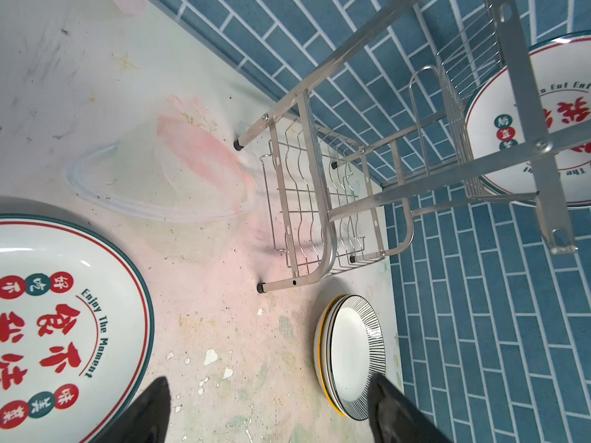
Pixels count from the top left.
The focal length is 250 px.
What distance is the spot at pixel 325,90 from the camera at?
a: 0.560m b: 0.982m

a

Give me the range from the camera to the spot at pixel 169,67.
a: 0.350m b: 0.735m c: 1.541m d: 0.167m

a

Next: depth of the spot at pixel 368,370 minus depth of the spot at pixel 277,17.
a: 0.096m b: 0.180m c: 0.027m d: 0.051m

a

